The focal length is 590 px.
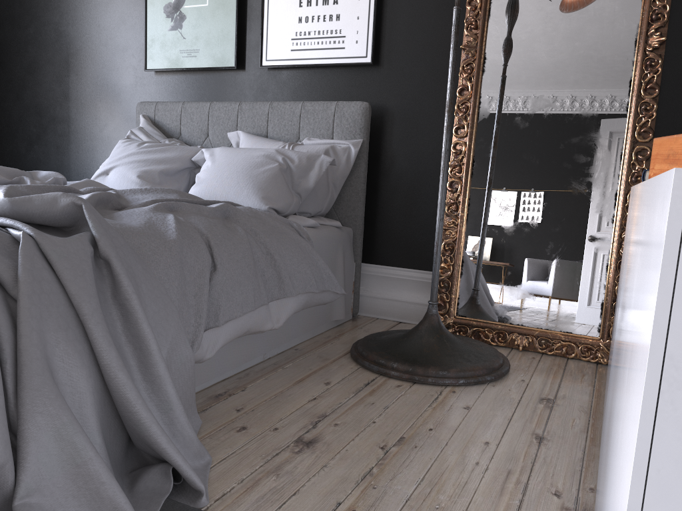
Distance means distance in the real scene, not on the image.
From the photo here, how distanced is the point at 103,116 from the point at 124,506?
3830 millimetres

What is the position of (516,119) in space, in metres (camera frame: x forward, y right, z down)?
(3.11, 0.93, -0.78)

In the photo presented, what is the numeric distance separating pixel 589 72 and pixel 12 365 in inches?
112

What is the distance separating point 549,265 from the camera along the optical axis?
3.06m

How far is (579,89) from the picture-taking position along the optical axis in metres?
2.98

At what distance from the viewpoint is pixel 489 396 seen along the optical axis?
2431 mm

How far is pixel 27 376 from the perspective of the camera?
1304 millimetres

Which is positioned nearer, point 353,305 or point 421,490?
point 421,490

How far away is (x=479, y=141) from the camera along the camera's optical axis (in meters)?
3.20

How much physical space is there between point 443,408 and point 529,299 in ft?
3.59

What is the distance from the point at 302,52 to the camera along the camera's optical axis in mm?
3665

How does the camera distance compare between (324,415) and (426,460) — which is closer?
(426,460)

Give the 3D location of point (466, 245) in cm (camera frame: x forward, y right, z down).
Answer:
(324, 69, -12)

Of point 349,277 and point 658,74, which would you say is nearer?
point 658,74

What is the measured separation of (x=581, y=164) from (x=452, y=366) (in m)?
1.26

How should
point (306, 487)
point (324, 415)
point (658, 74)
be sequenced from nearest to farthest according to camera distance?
point (306, 487), point (324, 415), point (658, 74)

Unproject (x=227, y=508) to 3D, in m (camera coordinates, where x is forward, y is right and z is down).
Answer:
(1.53, -0.29, 0.62)

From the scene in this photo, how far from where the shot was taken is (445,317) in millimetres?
3269

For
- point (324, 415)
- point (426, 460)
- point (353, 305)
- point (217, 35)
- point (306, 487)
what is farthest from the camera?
point (217, 35)

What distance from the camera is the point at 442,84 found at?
336 cm

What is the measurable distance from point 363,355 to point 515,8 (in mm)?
1978

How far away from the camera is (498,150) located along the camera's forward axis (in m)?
3.16

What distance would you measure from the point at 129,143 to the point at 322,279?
1.74 metres
